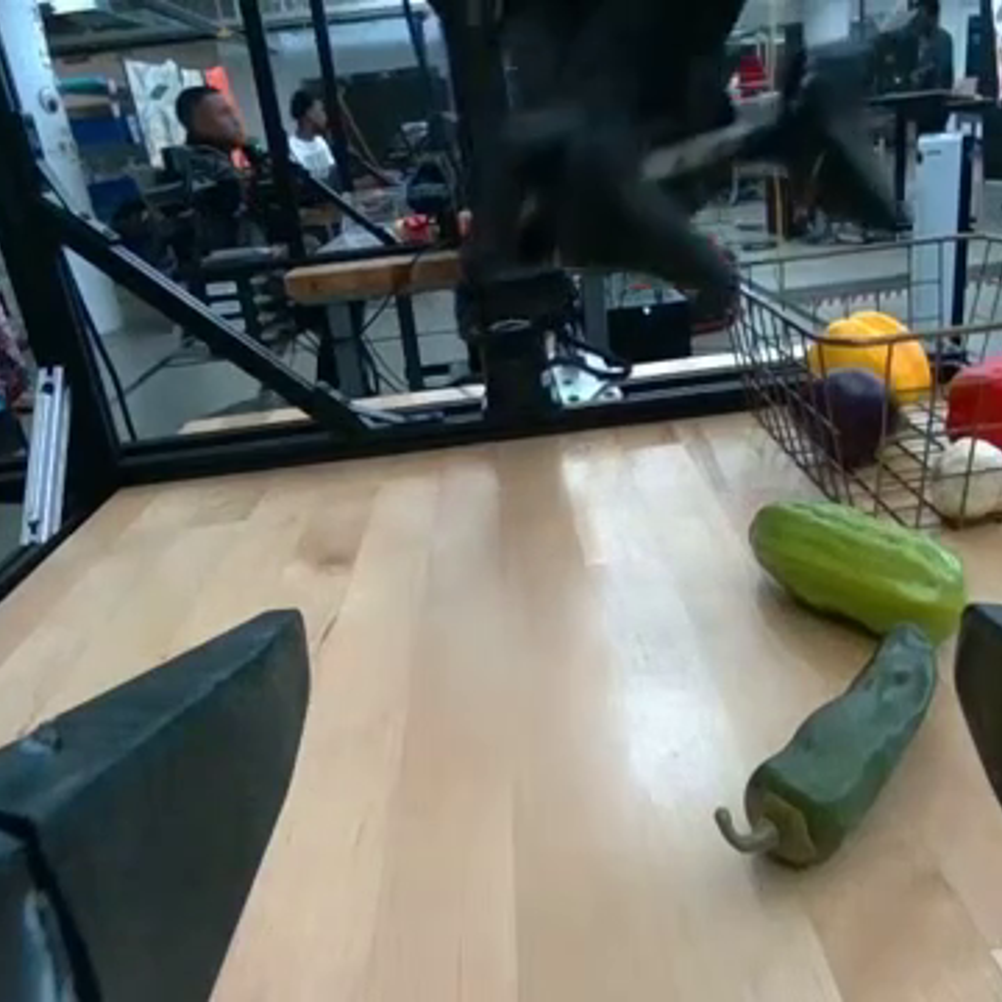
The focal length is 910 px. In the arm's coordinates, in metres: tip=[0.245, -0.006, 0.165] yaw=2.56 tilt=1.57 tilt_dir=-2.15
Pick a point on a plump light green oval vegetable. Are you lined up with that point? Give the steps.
Plump light green oval vegetable: at (861, 566)
Spot straight below the gripper: below the picture
Gap right in the picture ≈ 0.127 m
Gap up in the picture ≈ 0.293 m
Picture right, in the arm's axes = (cos(yaw), sin(yaw)) = (cos(2.56), sin(2.56)) = (-0.836, 0.549)
Picture up, in the arm's axes = (-sin(yaw), cos(yaw)) = (-0.549, -0.836)
Move = gap right · picture right + gap up · picture up = 0.127 · (-0.836, 0.549) + 0.293 · (-0.549, -0.836) = (-0.267, -0.175) m
Target = tip + move = (0.245, -0.006) + (-0.267, -0.175) = (-0.022, -0.181) m
Distance to move = √((-0.267)² + (-0.175)²) = 0.319 m
Lined up (within 0.02 m)? 0.319 ≥ 0.02, so no
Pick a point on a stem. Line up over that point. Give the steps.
Stem: at (755, 836)
Spot straight below the gripper: below the picture
Gap right in the picture ≈ 0.046 m
Gap up in the picture ≈ 0.150 m
Picture right, in the arm's axes = (cos(yaw), sin(yaw)) = (cos(2.56), sin(2.56)) = (-0.836, 0.549)
Picture up, in the arm's axes = (-sin(yaw), cos(yaw)) = (-0.549, -0.836)
Move = gap right · picture right + gap up · picture up = 0.046 · (-0.836, 0.549) + 0.150 · (-0.549, -0.836) = (-0.121, -0.100) m
Target = tip + move = (0.245, -0.006) + (-0.121, -0.100) = (0.124, -0.106) m
Distance to move = √((-0.121)² + (-0.100)²) = 0.157 m
Lined up before the move (within 0.02 m)? 0.157 ≥ 0.02, so no
